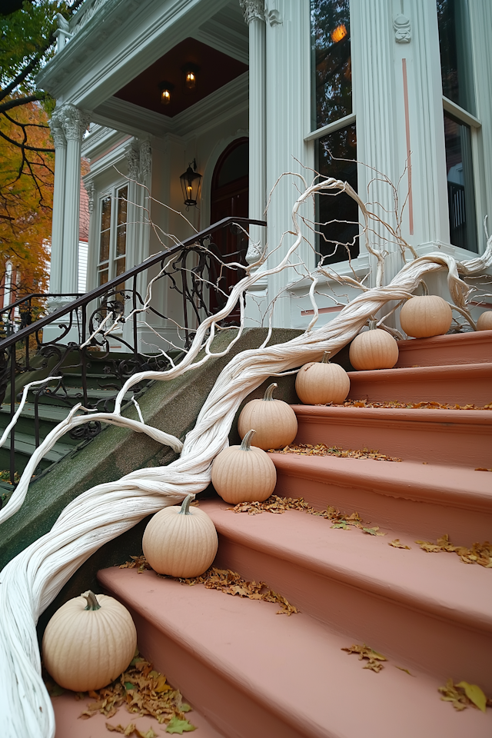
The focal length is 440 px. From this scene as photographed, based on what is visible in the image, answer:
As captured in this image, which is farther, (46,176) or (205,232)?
(46,176)

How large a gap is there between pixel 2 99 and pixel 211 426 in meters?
10.5

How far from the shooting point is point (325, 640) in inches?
51.3

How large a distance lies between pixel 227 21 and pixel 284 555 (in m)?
5.86

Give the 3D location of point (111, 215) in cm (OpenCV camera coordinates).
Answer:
(-255, -292, 843)

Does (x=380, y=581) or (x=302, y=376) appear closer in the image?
(x=380, y=581)

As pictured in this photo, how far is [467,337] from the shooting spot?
2482 mm

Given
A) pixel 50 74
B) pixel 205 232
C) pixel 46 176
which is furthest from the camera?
pixel 46 176

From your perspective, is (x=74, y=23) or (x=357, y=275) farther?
(x=74, y=23)

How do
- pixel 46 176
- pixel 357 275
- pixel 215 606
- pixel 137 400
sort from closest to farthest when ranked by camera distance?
pixel 215 606 < pixel 137 400 < pixel 357 275 < pixel 46 176

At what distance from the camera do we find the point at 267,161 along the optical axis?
4016 millimetres

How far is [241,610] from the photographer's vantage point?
1.45 m

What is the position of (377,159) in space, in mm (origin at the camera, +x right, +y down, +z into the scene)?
(968, -1547, 3270)

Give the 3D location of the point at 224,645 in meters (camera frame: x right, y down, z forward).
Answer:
(-0.06, 0.79, 1.26)

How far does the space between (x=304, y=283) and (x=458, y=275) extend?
1179mm

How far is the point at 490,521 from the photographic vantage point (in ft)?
4.67

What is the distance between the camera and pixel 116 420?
1.95m

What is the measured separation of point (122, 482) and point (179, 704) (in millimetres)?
815

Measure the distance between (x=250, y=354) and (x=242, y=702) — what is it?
1586 millimetres

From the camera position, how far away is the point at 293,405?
2545 mm

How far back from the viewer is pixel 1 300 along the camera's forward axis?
46.7ft

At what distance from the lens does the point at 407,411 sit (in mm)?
1998

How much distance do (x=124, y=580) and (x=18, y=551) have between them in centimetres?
45
